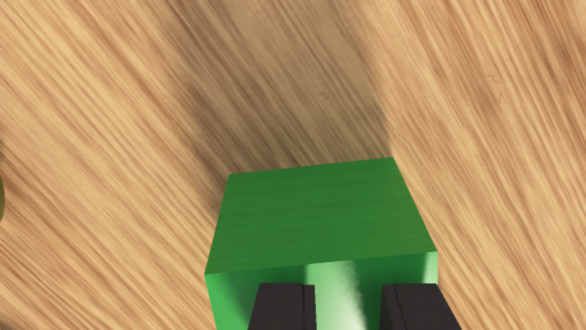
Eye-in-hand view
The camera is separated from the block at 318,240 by 11 cm.
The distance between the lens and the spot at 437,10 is 13 cm.
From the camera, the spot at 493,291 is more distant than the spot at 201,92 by 3 cm.
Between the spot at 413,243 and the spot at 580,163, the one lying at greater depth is the spot at 580,163.
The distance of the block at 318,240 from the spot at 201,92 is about 5 cm.
